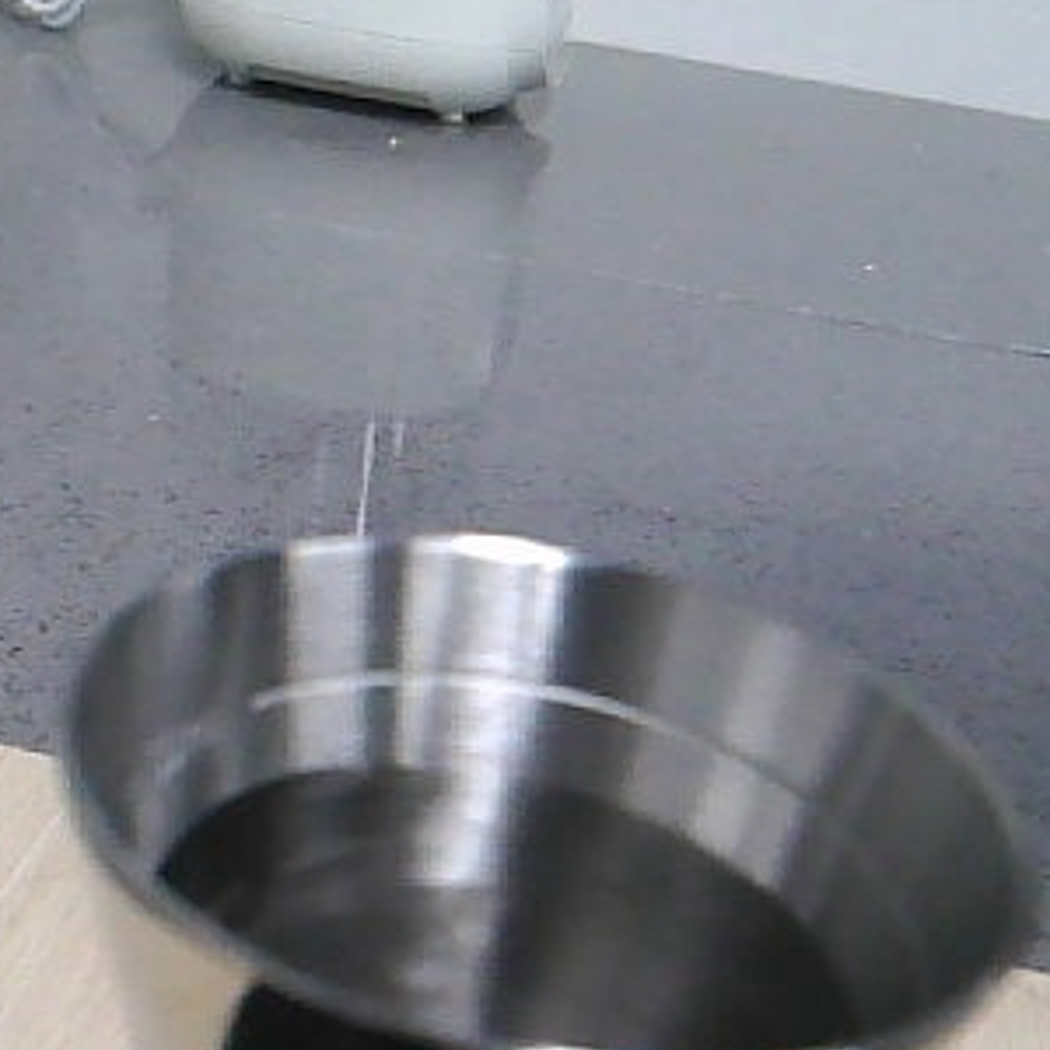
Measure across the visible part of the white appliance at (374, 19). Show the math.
Real size ≈ 20.1 cm
Endpoints: (187, 19), (565, 19)
Apparent size = 565 - 187 = 378 px
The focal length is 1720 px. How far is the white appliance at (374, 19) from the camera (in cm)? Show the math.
Depth = focal length · real size / apparent size = 1720 · 20.1 / 378 = 91.5 cm
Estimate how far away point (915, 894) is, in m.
0.090
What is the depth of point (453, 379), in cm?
59.3
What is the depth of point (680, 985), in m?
0.101
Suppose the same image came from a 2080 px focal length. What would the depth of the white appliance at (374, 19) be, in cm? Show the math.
Depth = focal length · real size / apparent size = 2080 · 20.1 / 378 = 110.6 cm
